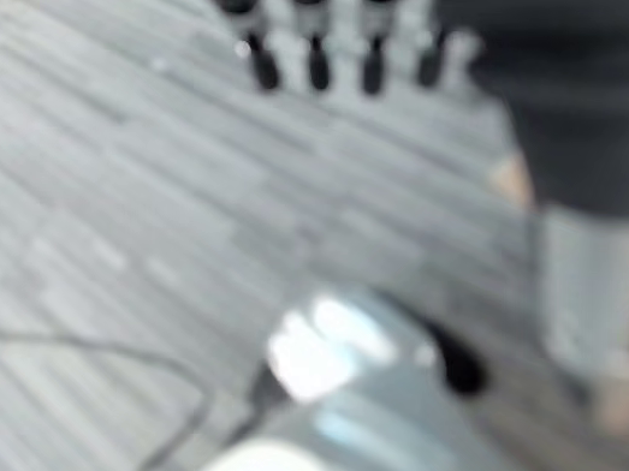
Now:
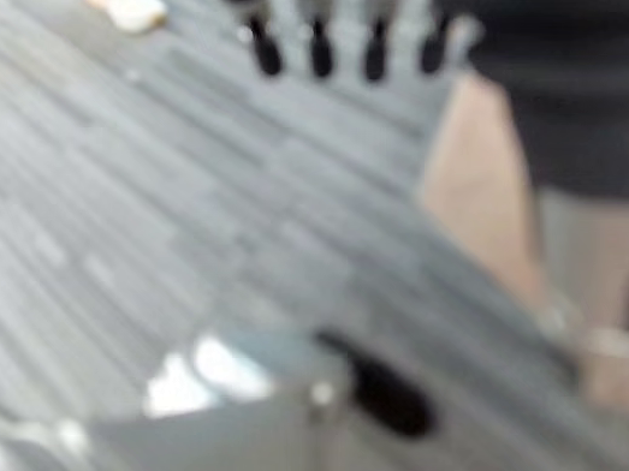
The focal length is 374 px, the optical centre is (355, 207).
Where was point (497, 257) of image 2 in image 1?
hidden
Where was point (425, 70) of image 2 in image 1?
on the gripper
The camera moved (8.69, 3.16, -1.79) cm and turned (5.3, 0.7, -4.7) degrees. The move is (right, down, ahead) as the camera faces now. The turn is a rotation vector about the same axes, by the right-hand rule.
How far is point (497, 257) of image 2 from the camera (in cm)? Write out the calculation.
In image 1: hidden, so can't triangulate
Estimated depth: about 46.3 cm
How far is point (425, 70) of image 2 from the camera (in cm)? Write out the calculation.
In image 1: it moves with the camera, so can't triangulate
Estimated depth: about 12.6 cm
